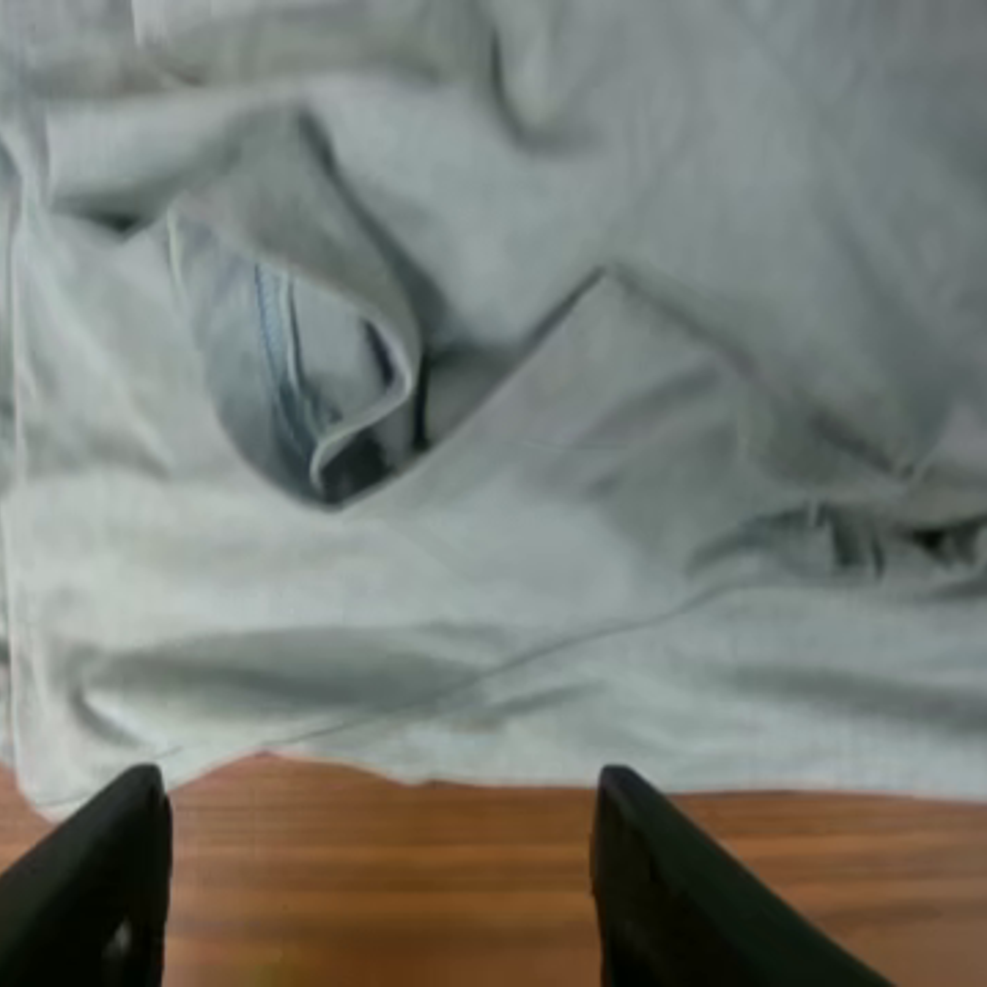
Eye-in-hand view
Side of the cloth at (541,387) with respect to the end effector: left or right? Right.
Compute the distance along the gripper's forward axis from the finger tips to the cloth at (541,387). 0.122 m.
